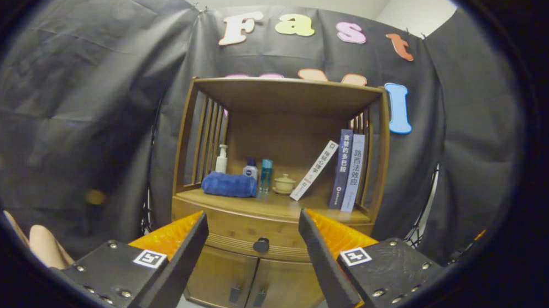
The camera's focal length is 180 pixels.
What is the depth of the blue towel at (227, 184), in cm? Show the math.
Real size: about 16.6 cm
Opposite edges: (202, 181), (256, 188)
Apparent size = sqrt((256 - 202)^2 + (188 - 181)^2) = 54 px
Depth = focal length * real size / apparent size = 180 * 16.6 / 54 = 55.3 cm
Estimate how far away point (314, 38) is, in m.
0.851
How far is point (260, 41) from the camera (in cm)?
89.6
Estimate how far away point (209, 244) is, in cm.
40.5
